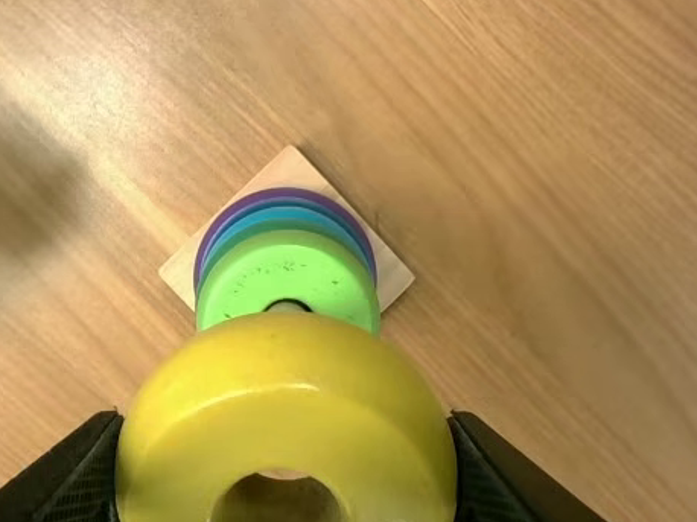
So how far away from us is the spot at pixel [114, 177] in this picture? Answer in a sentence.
It's about 27.0 centimetres away.
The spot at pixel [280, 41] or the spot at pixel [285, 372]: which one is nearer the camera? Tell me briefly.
The spot at pixel [285, 372], by the look of it.
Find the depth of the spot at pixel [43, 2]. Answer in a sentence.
That's 25.6 centimetres.
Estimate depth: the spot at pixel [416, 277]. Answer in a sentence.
The depth is 29.1 centimetres.
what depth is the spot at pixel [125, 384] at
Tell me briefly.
Depth: 28.5 centimetres.
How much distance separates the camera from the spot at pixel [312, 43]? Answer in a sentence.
The depth is 27.0 centimetres.
